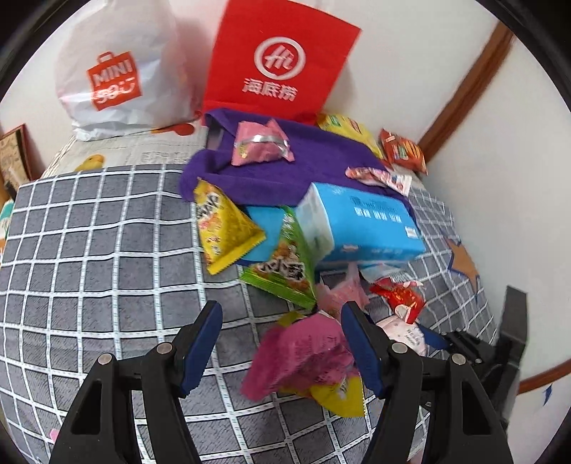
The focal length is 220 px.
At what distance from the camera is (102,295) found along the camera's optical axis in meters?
0.150

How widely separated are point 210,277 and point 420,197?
50.4 cm

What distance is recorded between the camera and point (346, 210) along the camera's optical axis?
0.733ft

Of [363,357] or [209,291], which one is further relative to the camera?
[209,291]

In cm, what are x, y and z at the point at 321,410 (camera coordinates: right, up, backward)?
(3.6, -14.6, -15.7)

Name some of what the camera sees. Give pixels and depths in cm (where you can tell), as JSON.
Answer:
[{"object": "purple towel", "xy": [303, 161], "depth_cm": 35.8}, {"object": "bed", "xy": [89, 250]}, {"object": "white shopping bag", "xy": [118, 71]}, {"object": "red carrier bag", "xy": [282, 61], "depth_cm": 27.2}]

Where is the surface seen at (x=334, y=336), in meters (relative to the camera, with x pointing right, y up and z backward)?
(0.037, -0.062, -0.142)

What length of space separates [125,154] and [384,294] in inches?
16.34

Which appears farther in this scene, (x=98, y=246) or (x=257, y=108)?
(x=257, y=108)

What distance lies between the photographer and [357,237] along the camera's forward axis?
0.693 ft

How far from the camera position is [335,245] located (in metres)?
0.200

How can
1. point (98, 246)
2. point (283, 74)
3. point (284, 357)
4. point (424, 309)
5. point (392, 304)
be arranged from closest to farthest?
point (284, 357)
point (98, 246)
point (392, 304)
point (424, 309)
point (283, 74)

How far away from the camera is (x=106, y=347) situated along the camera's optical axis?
5.03 inches

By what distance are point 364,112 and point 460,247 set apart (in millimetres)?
438

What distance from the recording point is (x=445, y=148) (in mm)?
534

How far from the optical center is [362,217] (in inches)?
8.93

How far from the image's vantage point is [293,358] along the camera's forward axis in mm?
125

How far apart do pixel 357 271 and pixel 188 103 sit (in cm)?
39.2
